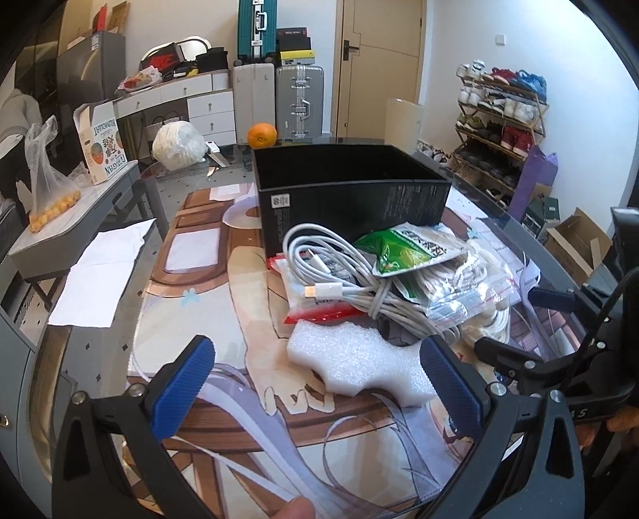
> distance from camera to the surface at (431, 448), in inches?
4.0 in
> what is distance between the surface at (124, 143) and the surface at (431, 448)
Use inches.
95.1 in
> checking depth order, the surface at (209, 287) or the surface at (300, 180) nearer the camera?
the surface at (209, 287)
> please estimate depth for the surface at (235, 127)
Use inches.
60.1 in
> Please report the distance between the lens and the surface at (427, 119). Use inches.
80.3 in
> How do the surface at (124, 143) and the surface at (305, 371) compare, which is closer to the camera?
the surface at (305, 371)
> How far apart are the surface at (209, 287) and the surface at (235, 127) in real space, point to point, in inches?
69.6 in
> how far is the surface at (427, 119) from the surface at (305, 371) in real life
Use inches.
107.0 in
